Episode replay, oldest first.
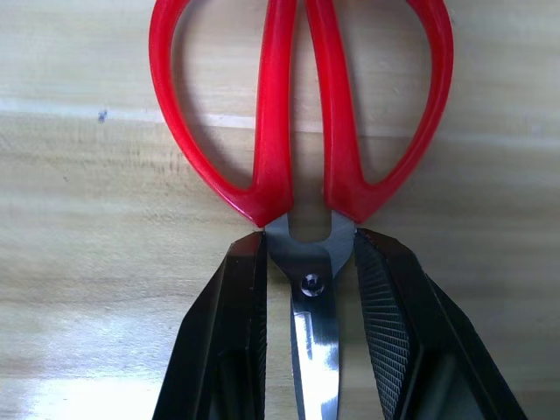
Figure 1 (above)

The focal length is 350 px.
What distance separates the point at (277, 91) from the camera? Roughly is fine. 100 mm.
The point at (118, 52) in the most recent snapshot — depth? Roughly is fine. 109 mm.
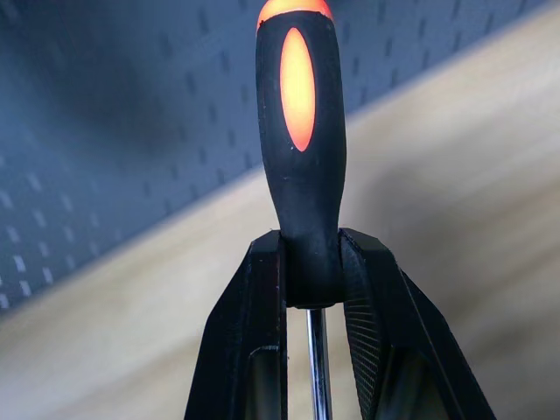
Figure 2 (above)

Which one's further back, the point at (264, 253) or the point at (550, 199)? The point at (550, 199).
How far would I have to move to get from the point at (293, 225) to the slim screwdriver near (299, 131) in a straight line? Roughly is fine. 25 mm.
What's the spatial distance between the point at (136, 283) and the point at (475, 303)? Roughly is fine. 224 mm.
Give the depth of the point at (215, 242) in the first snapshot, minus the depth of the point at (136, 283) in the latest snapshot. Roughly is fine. -156 mm.
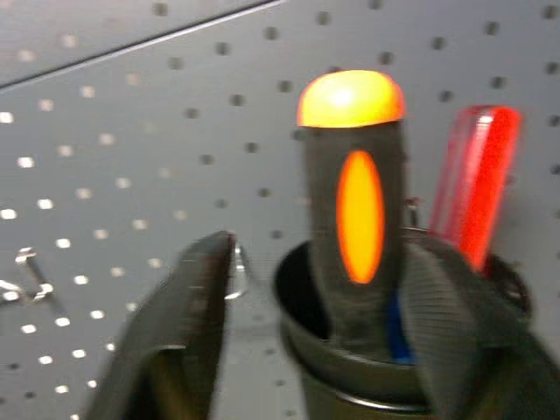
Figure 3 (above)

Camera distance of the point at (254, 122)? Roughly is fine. 193 mm.
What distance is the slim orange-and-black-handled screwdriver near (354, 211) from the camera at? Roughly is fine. 85 mm.
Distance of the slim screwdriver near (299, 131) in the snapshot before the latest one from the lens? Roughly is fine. 89 mm.
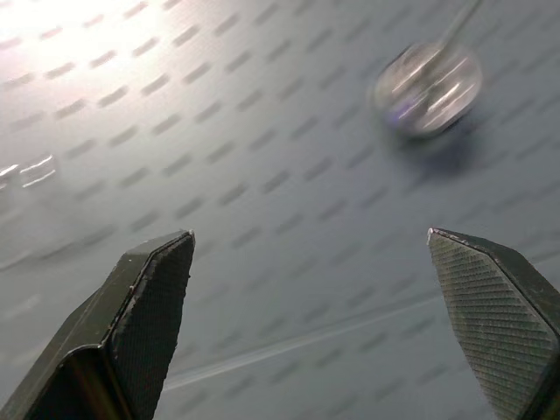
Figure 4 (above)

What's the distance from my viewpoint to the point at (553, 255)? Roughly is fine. 182 mm.
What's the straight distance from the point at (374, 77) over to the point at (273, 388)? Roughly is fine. 178 mm.
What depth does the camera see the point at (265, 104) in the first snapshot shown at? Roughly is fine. 100 mm.
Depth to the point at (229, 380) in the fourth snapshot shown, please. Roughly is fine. 173 mm.
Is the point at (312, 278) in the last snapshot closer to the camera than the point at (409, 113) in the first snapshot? No.
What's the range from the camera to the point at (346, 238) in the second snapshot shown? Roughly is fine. 91 mm.
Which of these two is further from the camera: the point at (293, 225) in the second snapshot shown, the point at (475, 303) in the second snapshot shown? The point at (475, 303) in the second snapshot shown.
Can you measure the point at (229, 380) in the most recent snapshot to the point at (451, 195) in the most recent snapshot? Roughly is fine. 153 mm.
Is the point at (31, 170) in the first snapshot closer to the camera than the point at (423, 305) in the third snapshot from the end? No.
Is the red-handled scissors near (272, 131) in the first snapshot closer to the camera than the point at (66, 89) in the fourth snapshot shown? Yes.
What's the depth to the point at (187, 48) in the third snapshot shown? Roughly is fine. 182 mm.
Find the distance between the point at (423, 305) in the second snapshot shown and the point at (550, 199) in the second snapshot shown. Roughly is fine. 150 mm.
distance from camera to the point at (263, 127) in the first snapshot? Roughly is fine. 99 mm.
